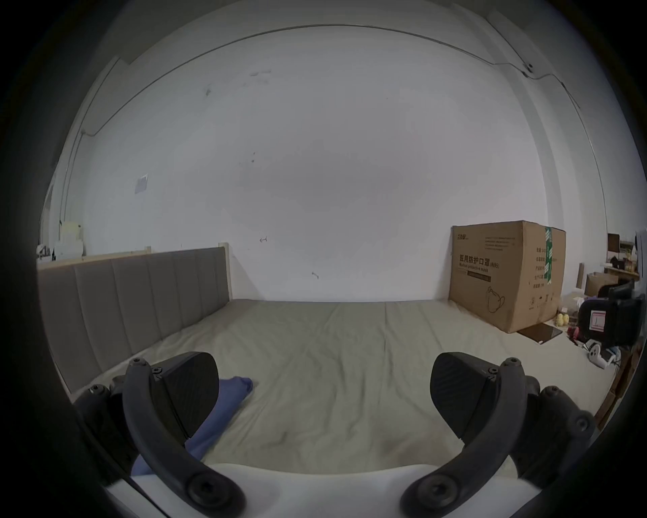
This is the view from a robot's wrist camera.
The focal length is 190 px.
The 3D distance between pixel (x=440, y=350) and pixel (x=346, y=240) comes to 78.4 centimeters.
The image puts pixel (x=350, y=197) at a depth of 110.2 centimeters.
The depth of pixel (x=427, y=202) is 106.4 centimeters.
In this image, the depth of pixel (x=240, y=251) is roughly 118.5 centimeters.
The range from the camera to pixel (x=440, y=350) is 53.8 centimeters.
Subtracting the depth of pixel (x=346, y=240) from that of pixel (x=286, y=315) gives -19.1 centimeters.
